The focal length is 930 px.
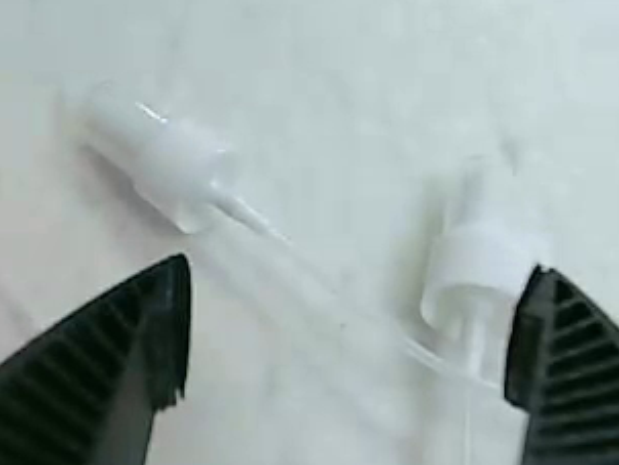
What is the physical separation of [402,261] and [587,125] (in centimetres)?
6.4

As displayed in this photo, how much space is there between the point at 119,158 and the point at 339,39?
0.07 meters

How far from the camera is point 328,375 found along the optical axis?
0.661 ft

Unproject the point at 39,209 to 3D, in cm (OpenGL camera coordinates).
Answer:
(-6.3, 0.5, -21.4)

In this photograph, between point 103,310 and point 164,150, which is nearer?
point 103,310

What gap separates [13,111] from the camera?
0.23m

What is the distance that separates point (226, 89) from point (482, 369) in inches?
3.68

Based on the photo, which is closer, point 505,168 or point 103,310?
point 103,310

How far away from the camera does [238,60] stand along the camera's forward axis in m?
0.24

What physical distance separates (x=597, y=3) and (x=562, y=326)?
171 millimetres

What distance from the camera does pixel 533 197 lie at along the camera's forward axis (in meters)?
0.23

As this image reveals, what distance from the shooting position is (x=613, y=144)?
0.24 metres

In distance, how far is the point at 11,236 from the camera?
21.0cm

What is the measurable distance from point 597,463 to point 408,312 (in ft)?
0.38

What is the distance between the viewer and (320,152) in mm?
231

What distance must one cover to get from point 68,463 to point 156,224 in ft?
0.41

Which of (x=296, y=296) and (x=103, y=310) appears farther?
(x=296, y=296)

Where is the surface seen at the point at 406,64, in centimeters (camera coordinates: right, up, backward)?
(2.6, 4.5, -24.8)

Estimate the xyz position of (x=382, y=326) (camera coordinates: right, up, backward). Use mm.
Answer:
(16, -20, -208)

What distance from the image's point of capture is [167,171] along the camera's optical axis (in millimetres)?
201

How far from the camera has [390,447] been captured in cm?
19.5
